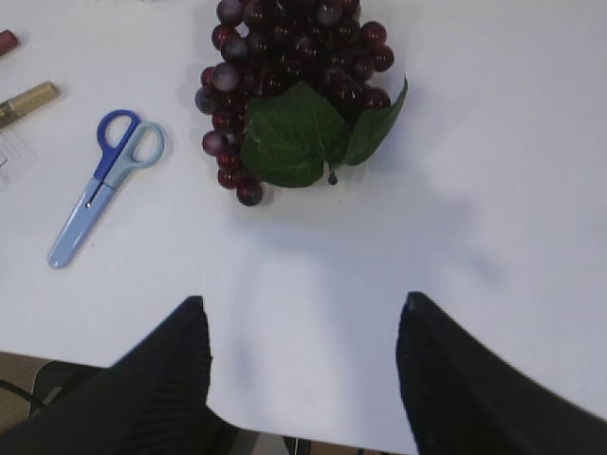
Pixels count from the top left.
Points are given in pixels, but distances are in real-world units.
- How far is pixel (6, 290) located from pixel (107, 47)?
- around 194mm
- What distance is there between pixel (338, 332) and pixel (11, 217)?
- around 251mm
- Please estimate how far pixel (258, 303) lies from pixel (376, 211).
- around 106mm
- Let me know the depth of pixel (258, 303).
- around 327mm
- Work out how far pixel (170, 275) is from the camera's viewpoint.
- around 332mm
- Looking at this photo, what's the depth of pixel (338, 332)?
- around 322mm
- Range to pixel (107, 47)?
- around 359mm
